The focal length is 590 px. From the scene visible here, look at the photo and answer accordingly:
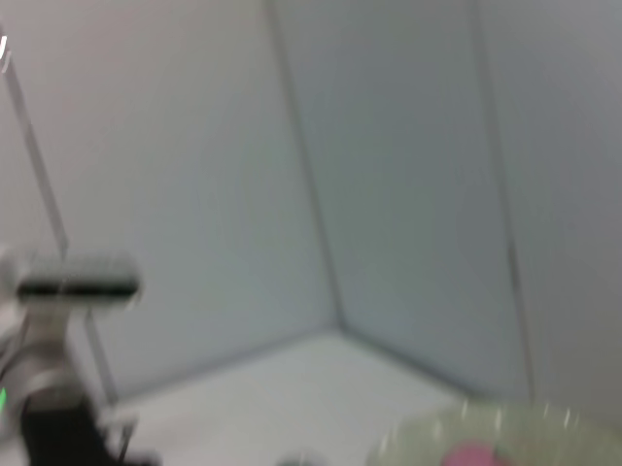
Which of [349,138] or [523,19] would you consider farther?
[349,138]

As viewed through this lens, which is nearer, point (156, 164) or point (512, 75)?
point (512, 75)

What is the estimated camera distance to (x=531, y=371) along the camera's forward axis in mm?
598

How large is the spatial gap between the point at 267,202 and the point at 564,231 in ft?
1.63

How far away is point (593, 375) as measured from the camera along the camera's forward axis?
52.2 cm

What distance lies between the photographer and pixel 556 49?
464 mm

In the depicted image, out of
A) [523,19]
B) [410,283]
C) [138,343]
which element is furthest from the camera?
[138,343]

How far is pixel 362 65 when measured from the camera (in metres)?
0.70

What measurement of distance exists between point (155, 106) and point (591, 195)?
0.58m

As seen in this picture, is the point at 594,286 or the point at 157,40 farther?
the point at 157,40

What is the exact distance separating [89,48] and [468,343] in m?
0.61

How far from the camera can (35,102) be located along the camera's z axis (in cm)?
76.4

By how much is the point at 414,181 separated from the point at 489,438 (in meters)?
0.28

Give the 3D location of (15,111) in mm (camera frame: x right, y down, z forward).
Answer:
(-383, -157, 754)

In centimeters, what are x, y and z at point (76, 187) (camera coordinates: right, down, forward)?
(-32.3, -6.3, 79.5)

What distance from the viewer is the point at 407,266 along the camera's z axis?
744 millimetres

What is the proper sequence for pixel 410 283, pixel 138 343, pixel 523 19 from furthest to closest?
pixel 138 343, pixel 410 283, pixel 523 19

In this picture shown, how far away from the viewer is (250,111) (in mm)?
882

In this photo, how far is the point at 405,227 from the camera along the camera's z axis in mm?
722

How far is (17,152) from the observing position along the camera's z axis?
2.489ft

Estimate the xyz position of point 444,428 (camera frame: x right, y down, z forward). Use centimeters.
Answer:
(11.9, 18.2, 55.5)

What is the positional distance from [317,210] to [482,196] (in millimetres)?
390

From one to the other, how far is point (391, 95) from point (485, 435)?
373 mm
